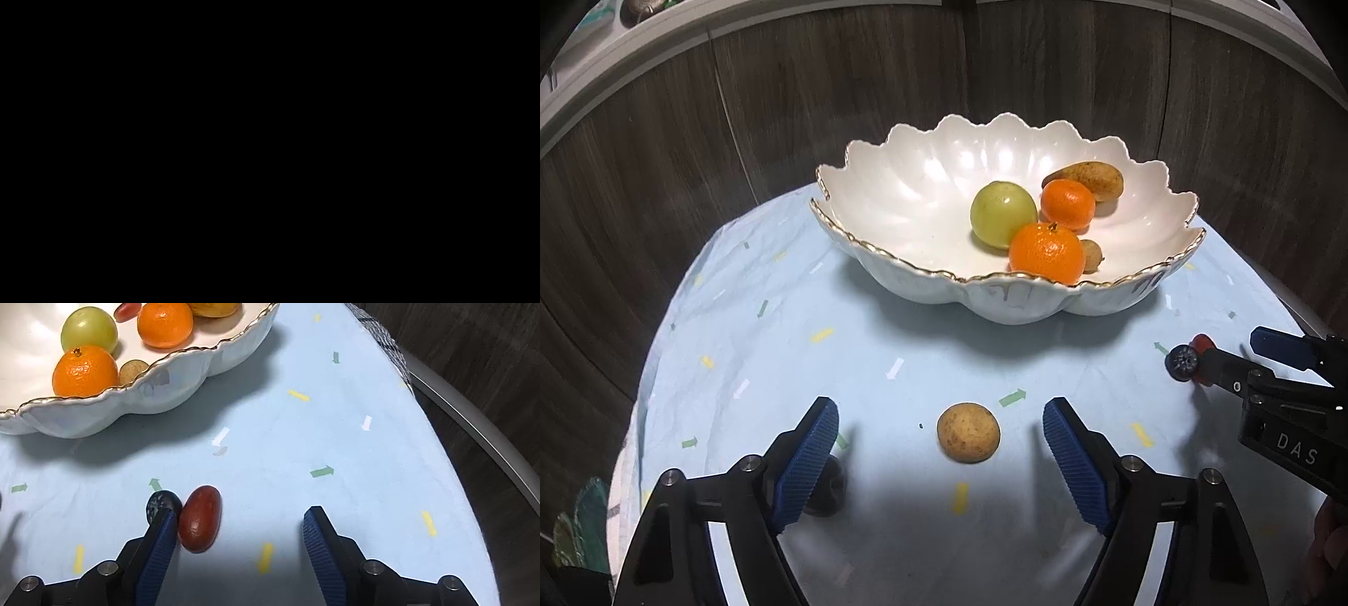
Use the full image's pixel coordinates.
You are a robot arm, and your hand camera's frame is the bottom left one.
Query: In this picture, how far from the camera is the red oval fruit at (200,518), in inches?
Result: 5 inches from the camera.
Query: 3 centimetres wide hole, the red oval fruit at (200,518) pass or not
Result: Yes
